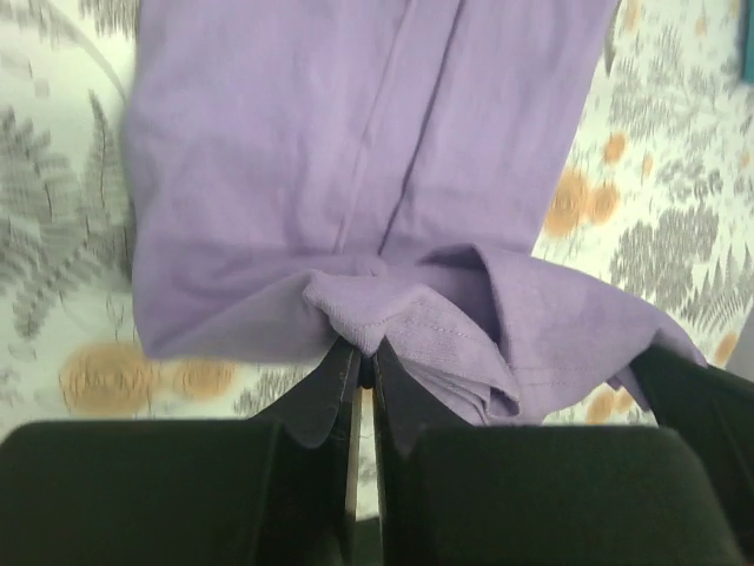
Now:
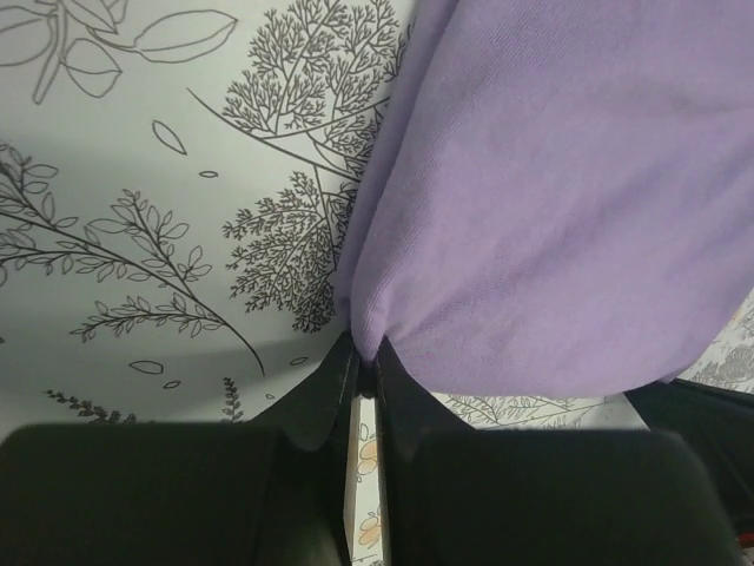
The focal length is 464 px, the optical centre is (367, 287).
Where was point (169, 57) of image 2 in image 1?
out of view
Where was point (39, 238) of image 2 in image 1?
out of view
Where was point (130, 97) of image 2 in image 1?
out of view
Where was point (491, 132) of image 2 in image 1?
out of view
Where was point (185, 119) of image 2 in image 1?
out of view
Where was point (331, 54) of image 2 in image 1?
out of view
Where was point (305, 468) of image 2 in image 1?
on the gripper
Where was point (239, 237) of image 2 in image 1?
out of view
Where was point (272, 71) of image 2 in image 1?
out of view
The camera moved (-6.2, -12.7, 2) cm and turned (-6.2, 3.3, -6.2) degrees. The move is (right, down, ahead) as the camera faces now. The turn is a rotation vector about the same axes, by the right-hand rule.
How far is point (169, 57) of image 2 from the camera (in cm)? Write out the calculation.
In image 1: out of view, so can't triangulate
Estimated depth ≈ 9.1 cm
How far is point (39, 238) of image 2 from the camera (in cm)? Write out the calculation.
In image 1: out of view, so can't triangulate
Estimated depth ≈ 9.4 cm
